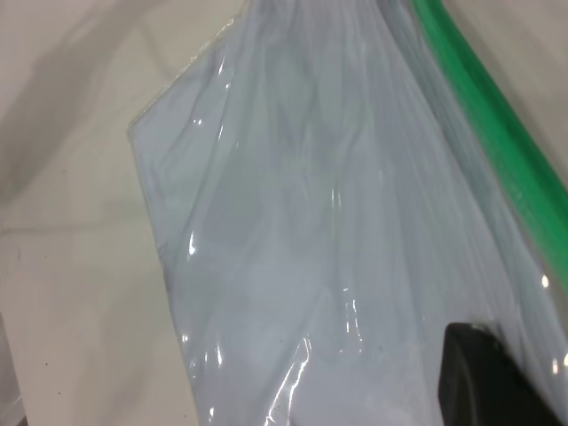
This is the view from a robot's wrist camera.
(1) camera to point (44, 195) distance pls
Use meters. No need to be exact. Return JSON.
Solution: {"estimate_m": 0.42}
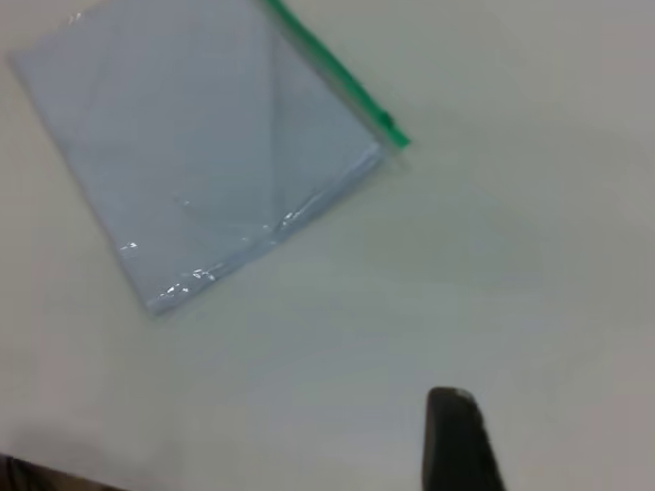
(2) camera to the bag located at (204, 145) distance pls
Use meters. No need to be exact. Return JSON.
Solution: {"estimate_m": 0.56}
